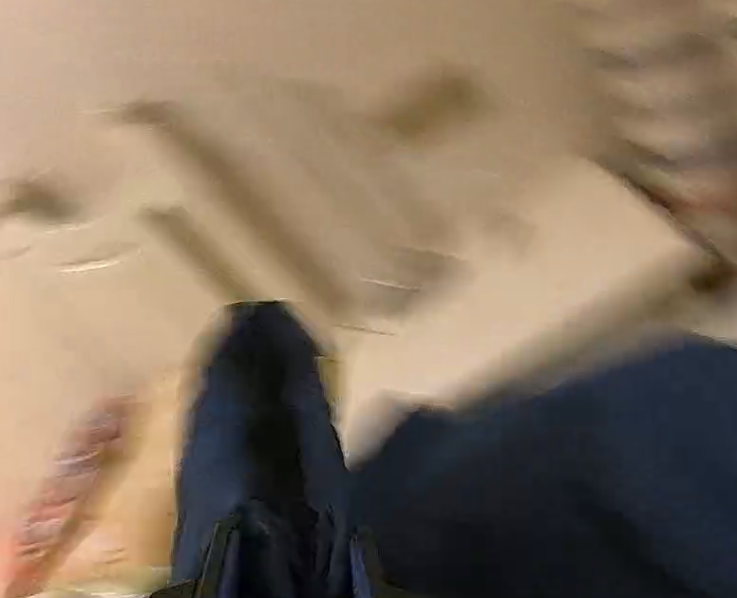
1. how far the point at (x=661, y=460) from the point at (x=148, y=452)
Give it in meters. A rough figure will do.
0.85 meters
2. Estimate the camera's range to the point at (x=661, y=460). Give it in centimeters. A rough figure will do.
17 centimeters
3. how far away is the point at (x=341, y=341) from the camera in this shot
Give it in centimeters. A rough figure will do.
91 centimeters
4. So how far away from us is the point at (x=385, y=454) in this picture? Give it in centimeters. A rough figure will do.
31 centimeters
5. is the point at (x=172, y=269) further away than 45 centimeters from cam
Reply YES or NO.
YES
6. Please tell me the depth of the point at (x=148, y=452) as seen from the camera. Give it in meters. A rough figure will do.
0.87 meters
